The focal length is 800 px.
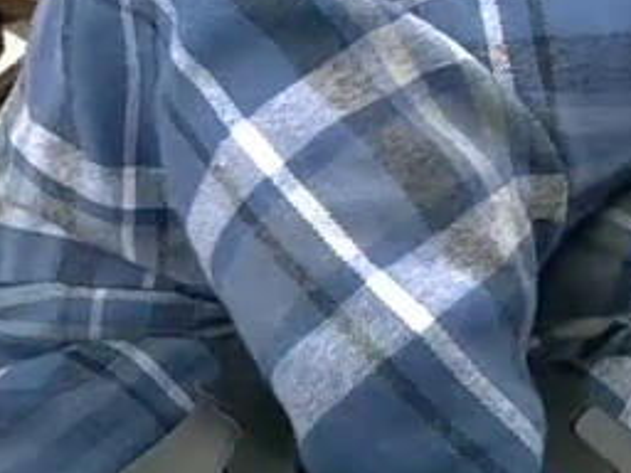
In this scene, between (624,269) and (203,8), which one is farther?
(624,269)

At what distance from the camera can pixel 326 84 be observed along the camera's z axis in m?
0.070

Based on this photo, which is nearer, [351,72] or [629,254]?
[351,72]

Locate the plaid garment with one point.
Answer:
(405, 402)

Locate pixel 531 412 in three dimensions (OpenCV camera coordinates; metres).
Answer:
(0.019, 0.015, 0.070)

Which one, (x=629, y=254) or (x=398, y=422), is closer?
(x=398, y=422)

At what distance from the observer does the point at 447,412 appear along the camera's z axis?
0.064 meters

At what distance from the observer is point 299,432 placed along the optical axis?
0.069m

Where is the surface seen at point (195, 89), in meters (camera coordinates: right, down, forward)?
(-0.011, -0.013, 0.071)

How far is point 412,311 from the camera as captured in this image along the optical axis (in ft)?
0.218

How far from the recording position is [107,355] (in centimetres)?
9.3

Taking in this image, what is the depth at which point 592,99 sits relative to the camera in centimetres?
8.0

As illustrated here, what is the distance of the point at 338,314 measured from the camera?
0.065 meters

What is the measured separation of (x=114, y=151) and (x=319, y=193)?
0.029 m

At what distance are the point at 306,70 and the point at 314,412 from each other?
1.17 inches

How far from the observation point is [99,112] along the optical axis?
85mm

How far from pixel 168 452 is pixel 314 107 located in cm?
3.2
